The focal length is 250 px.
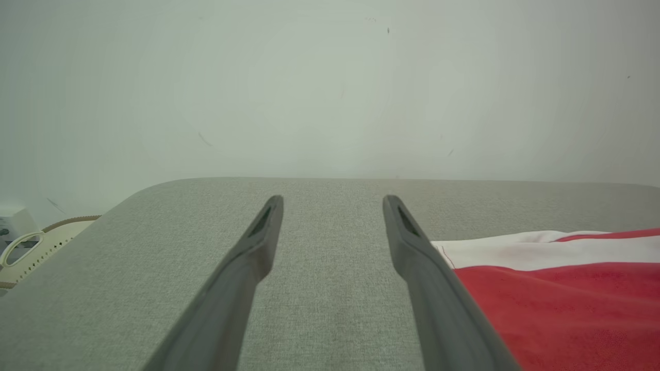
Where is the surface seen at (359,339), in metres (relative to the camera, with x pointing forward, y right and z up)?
(0.177, 0.022, -0.115)

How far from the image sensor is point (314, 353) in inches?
6.66

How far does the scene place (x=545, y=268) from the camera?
0.220m

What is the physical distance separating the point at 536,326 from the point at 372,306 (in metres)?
0.120

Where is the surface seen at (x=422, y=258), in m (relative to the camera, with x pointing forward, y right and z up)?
(0.074, 0.028, -0.024)

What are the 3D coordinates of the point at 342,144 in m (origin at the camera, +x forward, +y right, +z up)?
(0.554, 0.031, 0.074)

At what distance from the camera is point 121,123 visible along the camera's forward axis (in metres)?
0.530

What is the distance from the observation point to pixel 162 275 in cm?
22.9

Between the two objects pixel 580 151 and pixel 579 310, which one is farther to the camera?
pixel 580 151

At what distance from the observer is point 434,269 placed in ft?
0.229

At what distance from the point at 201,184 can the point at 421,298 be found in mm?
420

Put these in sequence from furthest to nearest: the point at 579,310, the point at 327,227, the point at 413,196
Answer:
the point at 413,196
the point at 327,227
the point at 579,310

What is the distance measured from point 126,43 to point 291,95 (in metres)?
0.330

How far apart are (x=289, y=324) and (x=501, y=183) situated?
1.345 feet

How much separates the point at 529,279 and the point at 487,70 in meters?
0.441

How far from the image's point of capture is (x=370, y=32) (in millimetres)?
463

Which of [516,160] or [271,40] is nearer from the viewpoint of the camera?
[271,40]

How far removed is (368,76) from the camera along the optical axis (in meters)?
0.495

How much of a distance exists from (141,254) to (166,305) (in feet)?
0.282

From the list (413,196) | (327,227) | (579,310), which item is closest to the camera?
(579,310)

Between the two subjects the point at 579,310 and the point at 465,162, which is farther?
the point at 465,162

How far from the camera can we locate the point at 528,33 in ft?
1.518

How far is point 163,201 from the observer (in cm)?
36.1
